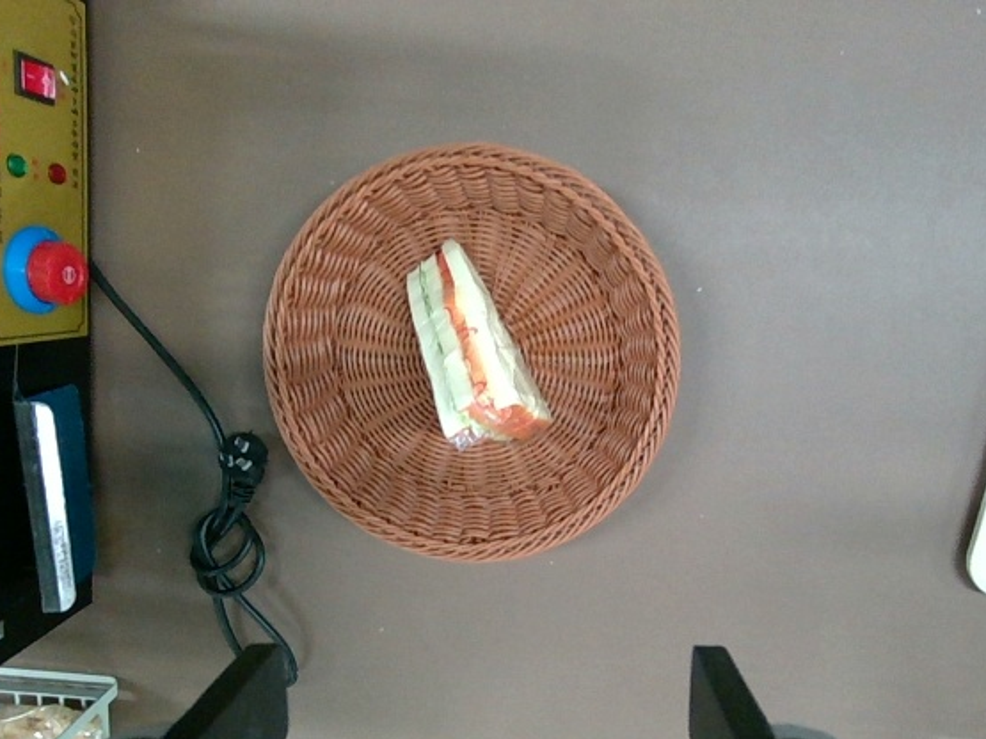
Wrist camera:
Across and up/down, how far is the basket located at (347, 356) from where the TCP is pointing? Use a full sentence.
The lateral and vertical move bringing the gripper in line with the basket is 5.4 inches to the left and 2.0 inches up.

How far do the fingertips need to slide left or right to match up with the sandwich? Use a full sentence.
The side offset from the fingertips to the sandwich works out to 1.2 inches to the left.

Still short of the sandwich after the jaws advance 20 inches straight ahead? Return a boolean.
False

